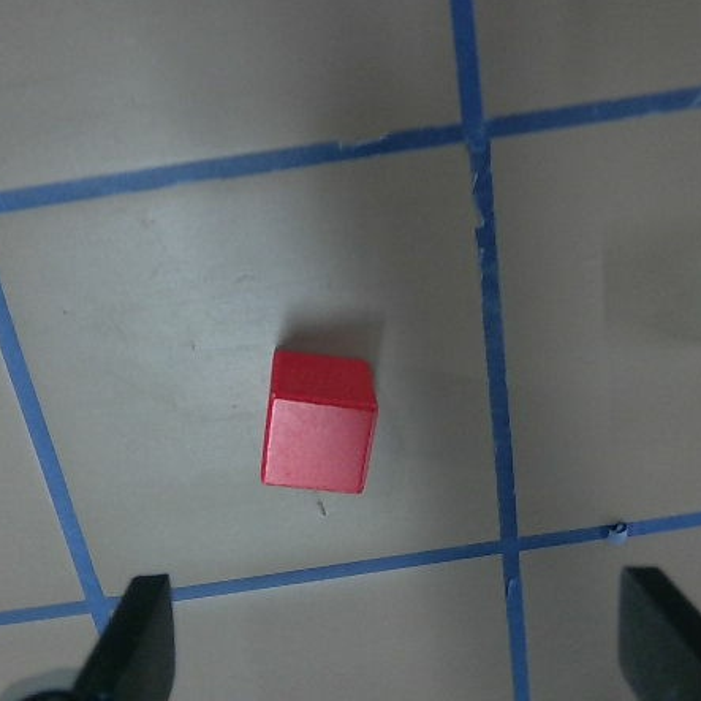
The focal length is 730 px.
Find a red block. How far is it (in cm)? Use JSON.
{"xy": [323, 407], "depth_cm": 32.6}
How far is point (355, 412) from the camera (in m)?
0.327
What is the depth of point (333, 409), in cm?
32.6
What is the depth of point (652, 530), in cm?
42.1
